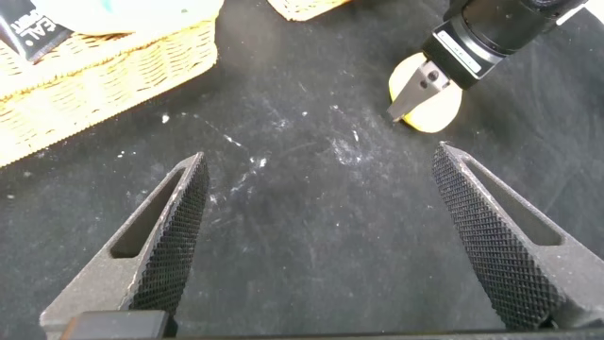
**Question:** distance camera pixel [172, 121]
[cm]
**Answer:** Approx. 25.9cm.

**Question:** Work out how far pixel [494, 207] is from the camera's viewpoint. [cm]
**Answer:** Approx. 9.0cm.

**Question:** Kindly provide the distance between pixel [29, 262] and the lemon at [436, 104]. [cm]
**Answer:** Approx. 34.9cm.

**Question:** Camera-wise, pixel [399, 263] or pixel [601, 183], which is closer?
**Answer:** Pixel [399, 263].

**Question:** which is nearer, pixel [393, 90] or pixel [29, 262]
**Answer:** Pixel [29, 262].

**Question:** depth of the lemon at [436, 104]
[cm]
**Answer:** Approx. 29.8cm.

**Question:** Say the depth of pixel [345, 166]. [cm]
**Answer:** Approx. 28.7cm.

